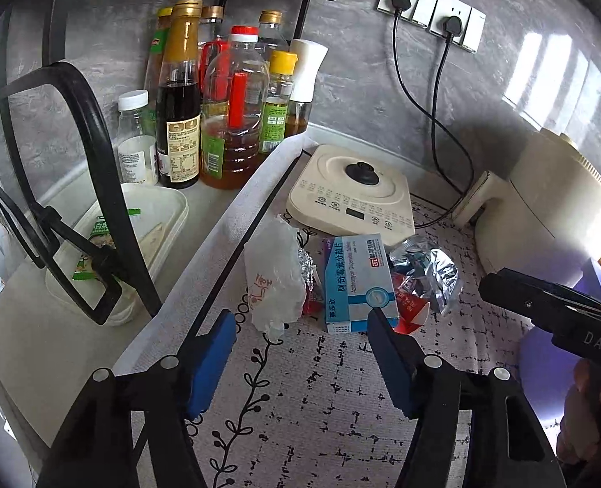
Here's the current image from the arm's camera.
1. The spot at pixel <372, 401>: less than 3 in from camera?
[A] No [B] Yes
[A] No
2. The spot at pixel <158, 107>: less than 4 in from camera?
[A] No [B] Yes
[A] No
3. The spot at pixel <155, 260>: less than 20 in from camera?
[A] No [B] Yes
[B] Yes
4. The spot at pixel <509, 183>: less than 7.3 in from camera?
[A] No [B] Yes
[A] No
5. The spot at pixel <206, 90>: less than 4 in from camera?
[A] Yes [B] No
[B] No
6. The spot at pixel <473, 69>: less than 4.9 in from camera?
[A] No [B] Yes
[A] No
